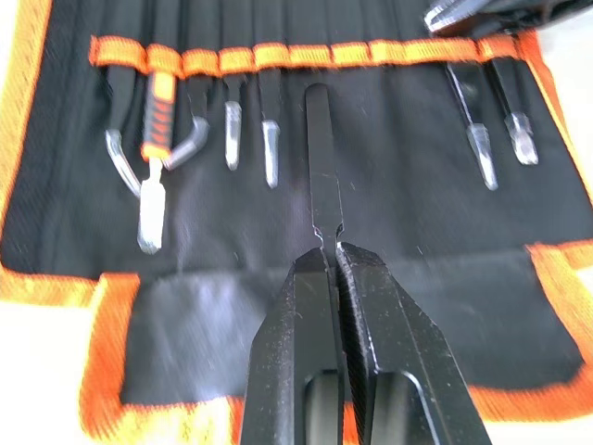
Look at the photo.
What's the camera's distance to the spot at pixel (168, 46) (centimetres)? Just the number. 15.5
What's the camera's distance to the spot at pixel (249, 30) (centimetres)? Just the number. 16.4
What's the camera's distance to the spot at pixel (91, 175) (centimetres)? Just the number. 13.7
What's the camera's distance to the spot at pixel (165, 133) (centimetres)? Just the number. 14.3
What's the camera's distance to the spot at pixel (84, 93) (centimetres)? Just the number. 14.5
